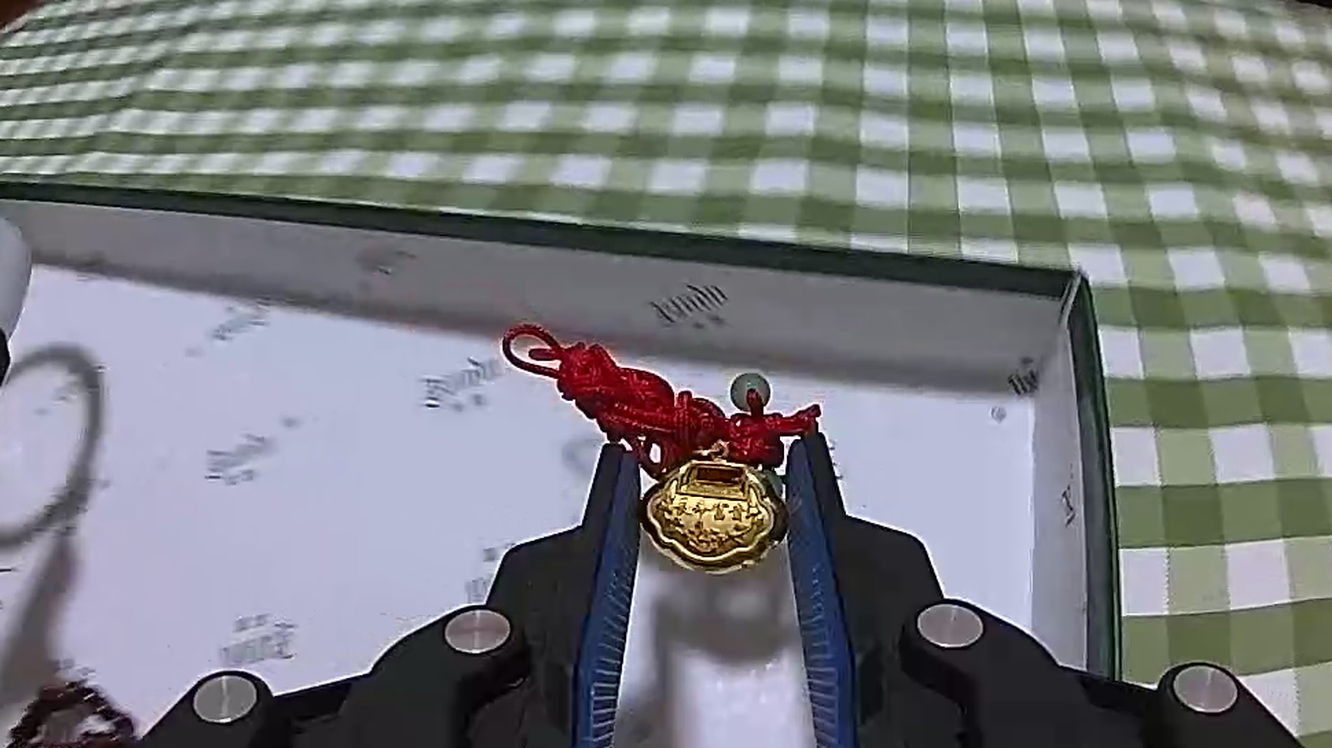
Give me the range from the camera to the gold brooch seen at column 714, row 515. That's 12.0 centimetres.
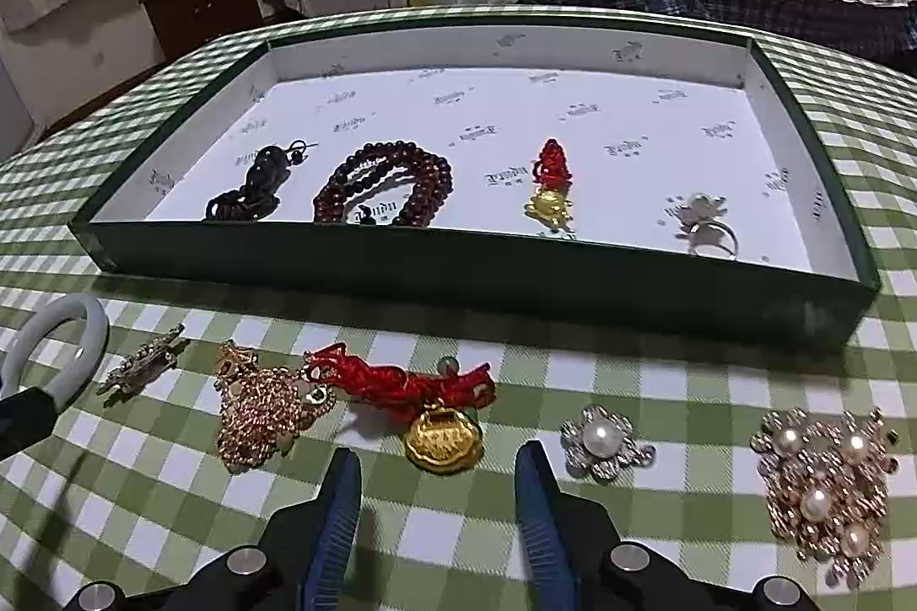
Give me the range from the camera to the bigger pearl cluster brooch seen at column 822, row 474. That's 10.9 centimetres.
